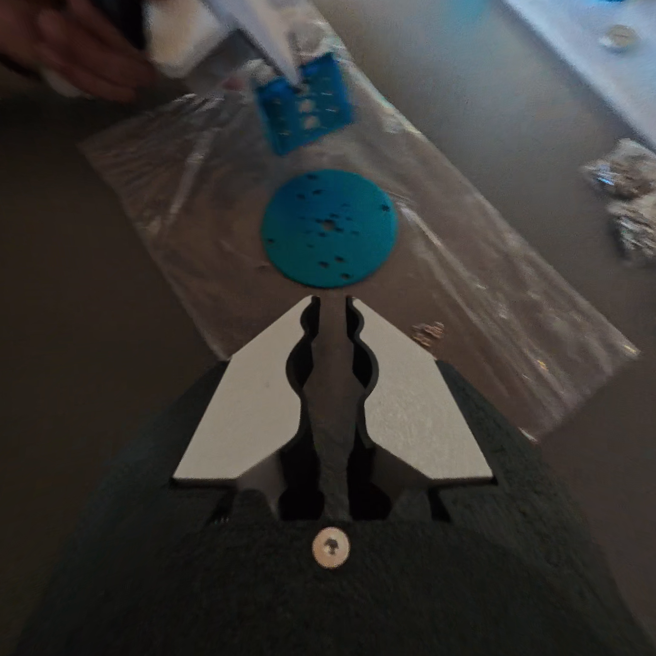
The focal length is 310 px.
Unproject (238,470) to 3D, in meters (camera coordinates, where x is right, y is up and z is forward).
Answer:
(-0.019, -0.030, 0.065)

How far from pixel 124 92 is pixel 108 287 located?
0.127 meters

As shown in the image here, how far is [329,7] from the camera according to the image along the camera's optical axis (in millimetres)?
242

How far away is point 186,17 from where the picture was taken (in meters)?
0.157

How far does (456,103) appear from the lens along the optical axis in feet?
0.683

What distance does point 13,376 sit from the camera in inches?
6.84

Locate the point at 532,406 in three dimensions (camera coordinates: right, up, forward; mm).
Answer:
(102, -39, 151)

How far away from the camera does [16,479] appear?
158 millimetres

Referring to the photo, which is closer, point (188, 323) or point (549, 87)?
point (188, 323)

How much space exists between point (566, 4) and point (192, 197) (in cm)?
29.7

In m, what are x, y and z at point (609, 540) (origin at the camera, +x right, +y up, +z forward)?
(0.125, -0.094, 0.132)

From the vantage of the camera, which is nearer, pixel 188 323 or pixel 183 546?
pixel 183 546

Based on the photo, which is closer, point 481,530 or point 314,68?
point 481,530

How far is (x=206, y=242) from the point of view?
19.0 centimetres

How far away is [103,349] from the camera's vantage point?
0.574ft

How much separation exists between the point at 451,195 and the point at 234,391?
173 mm

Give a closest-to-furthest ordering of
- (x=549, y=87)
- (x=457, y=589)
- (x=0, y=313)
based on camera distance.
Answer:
(x=457, y=589)
(x=0, y=313)
(x=549, y=87)

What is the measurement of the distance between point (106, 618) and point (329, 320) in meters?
0.139

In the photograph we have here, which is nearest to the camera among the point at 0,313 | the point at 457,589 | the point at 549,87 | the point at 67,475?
the point at 457,589

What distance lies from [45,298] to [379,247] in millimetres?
196

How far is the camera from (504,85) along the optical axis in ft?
0.689

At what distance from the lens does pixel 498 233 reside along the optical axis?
7.02 inches

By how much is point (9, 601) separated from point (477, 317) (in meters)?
0.260
